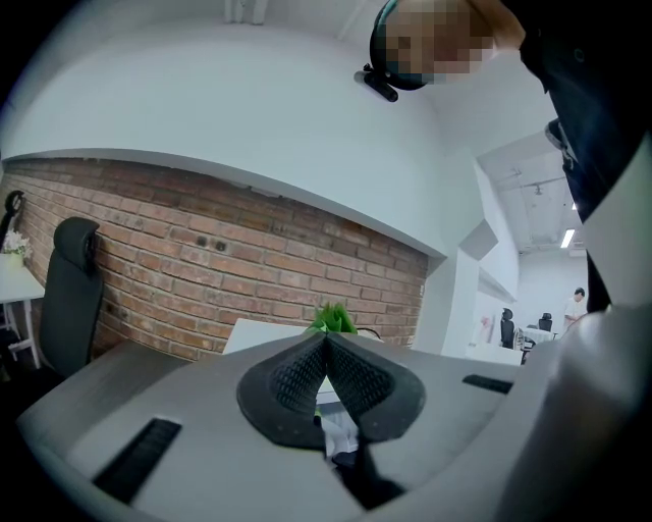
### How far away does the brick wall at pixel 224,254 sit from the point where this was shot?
Depth: 18.6 in.

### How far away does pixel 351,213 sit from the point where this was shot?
Depth: 21.5 in.

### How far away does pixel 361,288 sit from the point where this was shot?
Depth: 26.3 in.

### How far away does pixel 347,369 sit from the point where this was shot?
Depth: 3.2 in.

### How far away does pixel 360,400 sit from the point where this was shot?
Depth: 2.7 in.

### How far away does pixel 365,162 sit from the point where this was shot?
Depth: 21.4 in.

